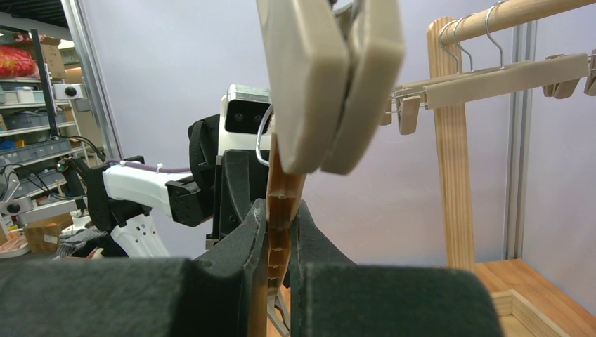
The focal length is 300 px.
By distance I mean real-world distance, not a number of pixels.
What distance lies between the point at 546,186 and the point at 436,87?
526 mm

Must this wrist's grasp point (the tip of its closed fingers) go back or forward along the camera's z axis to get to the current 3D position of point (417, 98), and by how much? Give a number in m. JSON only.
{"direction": "forward", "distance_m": 0.209}

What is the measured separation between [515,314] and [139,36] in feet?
3.37

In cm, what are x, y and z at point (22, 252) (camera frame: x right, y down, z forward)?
(-276.0, 86.5, 302.5)

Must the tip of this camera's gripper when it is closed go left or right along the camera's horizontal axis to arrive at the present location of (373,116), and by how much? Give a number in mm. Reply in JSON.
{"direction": "right", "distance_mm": 21}

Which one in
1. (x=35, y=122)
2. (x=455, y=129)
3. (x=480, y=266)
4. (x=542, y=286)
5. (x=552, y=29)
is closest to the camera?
(x=455, y=129)

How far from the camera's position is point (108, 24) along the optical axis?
719mm

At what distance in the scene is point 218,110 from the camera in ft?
2.49

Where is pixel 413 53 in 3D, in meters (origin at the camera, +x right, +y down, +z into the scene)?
(0.277, -0.267, 0.704)

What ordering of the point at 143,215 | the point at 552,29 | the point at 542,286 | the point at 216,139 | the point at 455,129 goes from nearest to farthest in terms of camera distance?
the point at 216,139
the point at 455,129
the point at 143,215
the point at 552,29
the point at 542,286

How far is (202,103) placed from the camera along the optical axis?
2.478ft

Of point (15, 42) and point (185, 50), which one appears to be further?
point (15, 42)

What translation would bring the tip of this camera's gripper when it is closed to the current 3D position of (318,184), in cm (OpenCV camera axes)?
(6.8, 2.8, 64.8)

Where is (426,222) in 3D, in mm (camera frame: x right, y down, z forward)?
(352, 149, 809)

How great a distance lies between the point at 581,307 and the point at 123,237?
0.91m

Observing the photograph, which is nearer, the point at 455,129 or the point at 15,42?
the point at 455,129

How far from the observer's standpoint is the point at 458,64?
46.9 cm

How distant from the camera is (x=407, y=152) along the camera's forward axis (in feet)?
2.51

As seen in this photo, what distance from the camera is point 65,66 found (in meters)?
4.28

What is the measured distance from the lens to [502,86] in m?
0.36

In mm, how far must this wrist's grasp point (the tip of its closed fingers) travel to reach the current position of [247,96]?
150

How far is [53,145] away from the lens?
380.7cm

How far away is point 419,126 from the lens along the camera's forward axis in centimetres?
74.9

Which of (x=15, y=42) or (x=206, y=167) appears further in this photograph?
(x=15, y=42)

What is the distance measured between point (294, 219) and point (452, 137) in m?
0.47

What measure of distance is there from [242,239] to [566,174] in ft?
2.58

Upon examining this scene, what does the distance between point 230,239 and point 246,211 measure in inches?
6.31
